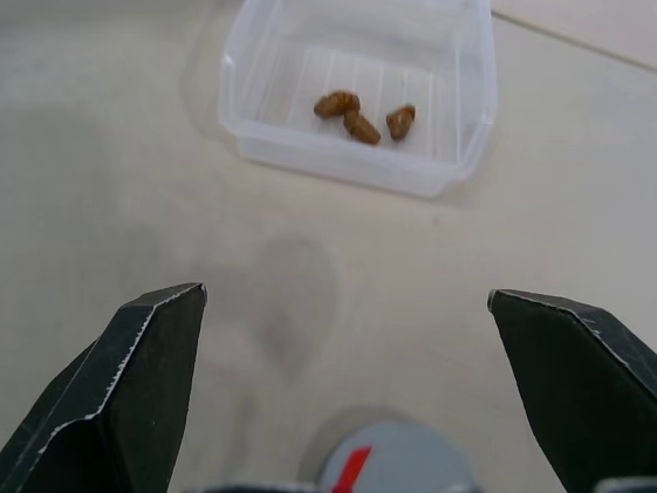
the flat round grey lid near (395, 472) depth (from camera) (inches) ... 5.8
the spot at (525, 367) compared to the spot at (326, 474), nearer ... spot at (525, 367)
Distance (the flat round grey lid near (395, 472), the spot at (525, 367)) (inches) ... 3.0
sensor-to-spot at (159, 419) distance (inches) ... 2.8
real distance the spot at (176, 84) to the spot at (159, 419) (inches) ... 7.7
